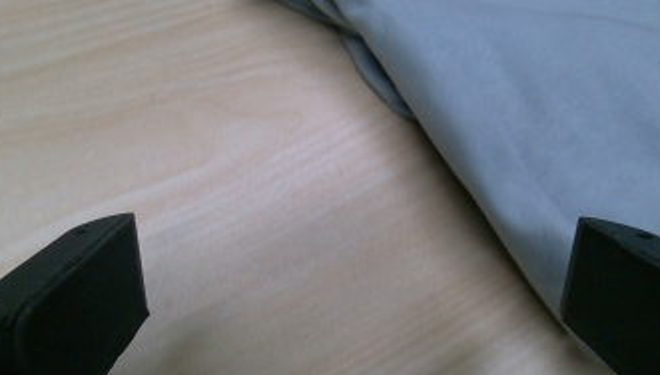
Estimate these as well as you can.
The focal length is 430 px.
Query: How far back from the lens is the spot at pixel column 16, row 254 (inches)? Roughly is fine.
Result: I'd estimate 4 in.
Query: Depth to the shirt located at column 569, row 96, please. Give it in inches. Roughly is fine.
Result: Roughly 6 in.
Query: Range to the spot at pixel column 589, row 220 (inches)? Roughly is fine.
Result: Approximately 3 in.
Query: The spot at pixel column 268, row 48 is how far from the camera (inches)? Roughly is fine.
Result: 6 in.
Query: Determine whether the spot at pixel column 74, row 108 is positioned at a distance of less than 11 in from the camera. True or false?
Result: true
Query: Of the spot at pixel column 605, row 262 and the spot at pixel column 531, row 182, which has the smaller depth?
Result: That's the spot at pixel column 605, row 262.
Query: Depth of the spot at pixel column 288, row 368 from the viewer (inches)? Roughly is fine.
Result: 4 in from the camera.
